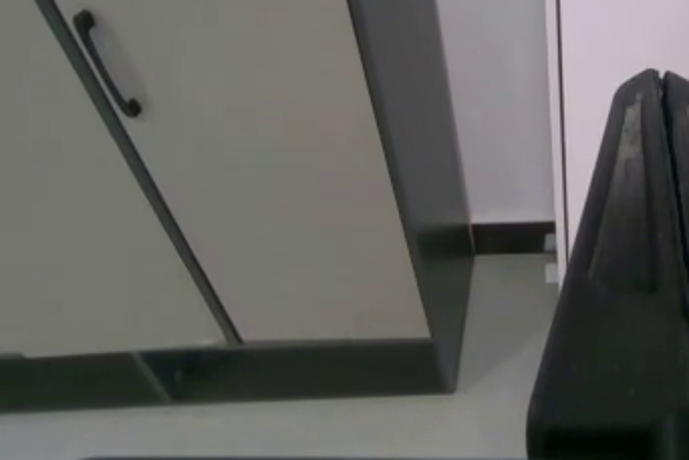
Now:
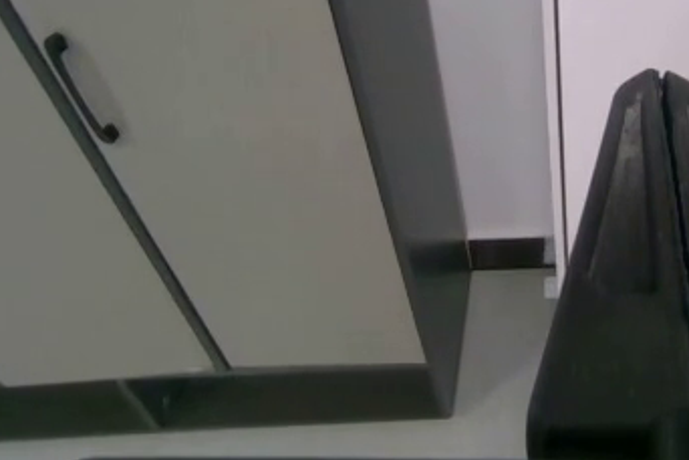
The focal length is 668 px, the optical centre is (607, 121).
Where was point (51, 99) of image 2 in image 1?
[78, 76]
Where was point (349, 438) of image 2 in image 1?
[356, 413]
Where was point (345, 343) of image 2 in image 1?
[353, 318]
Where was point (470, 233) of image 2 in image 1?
[473, 216]
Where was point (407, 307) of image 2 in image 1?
[414, 282]
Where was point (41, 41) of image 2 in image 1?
[70, 17]
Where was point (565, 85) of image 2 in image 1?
[565, 64]
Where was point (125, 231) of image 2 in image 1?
[145, 205]
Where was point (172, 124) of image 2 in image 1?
[191, 100]
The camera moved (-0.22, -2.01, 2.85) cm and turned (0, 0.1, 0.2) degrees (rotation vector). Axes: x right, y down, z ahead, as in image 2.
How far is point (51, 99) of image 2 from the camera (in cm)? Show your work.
Same point in image 1: (78, 76)
Lens distortion: small
Corrected for the turn = (78, 76) rotated by (0, -0.1, -0.2) degrees = (76, 78)
Shift in x = 76 - 51 = 25 px
Pixels from centre = 76 - 607 = -531 px
Depth = (focal length × move right - pixels from centre × move ahead) / shift = (668 × (-0.22) - (-531) × 2.85) / 25 = (-146.96 - (-1513.35)) / 25 = 1366.39 / 25 = 54.7 cm
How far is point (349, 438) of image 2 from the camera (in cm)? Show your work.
Same point in image 1: (356, 413)
Lens distortion: small
Corrected for the turn = (356, 413) rotated by (0, -0.1, -0.2) degrees = (356, 414)
Shift in y = 414 - 438 = -24 px
Pixels from centre = 414 - 121 = 293 px
Depth = (focal length × move down - pixels from centre × move ahead) / shift = (668 × (-2.01) - 293 × 2.85) / (-24) = (-1342.68 - 835.05) / (-24) = -2177.73 / (-24) = 90.7 cm
